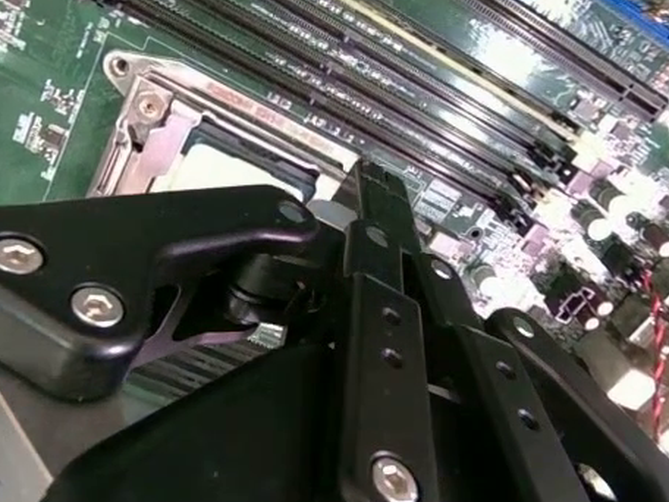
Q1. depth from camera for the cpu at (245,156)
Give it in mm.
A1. 177

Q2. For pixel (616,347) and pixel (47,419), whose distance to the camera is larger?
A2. pixel (616,347)

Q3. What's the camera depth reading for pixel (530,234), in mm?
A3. 181

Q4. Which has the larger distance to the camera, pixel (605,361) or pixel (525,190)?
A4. pixel (605,361)

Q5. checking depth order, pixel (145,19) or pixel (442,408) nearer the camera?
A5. pixel (442,408)

